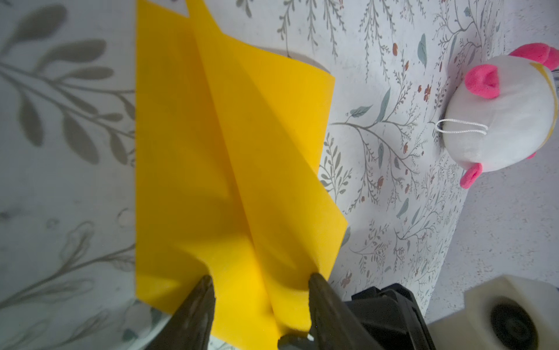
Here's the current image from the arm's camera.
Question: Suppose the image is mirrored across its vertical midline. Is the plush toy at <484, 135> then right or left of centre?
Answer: Left

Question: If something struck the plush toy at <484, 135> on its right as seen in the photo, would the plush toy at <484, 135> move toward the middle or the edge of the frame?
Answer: The middle

